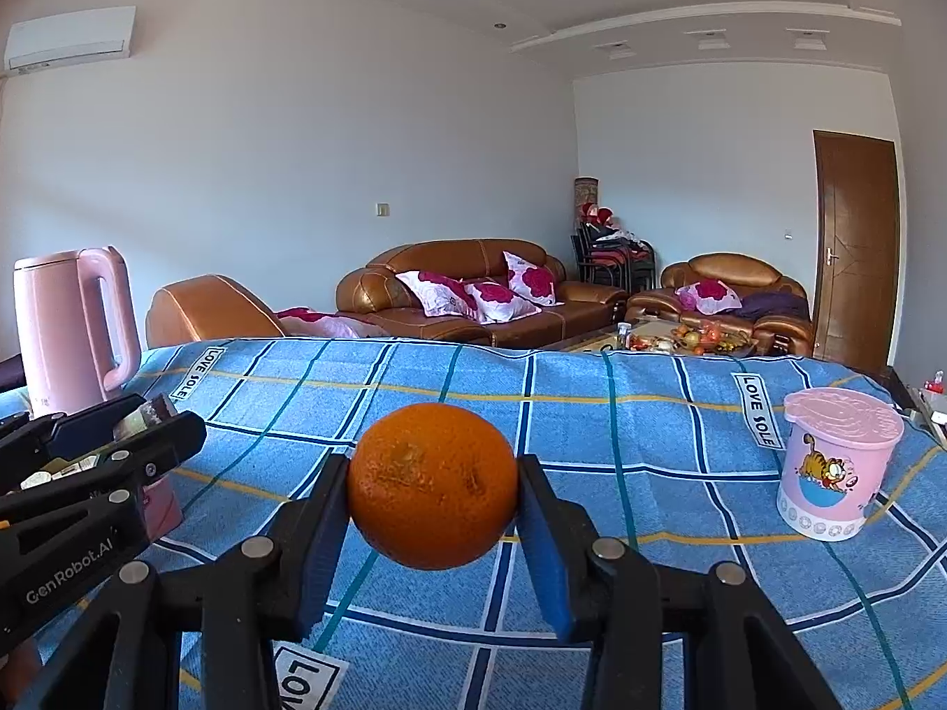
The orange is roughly 42 millimeters across.
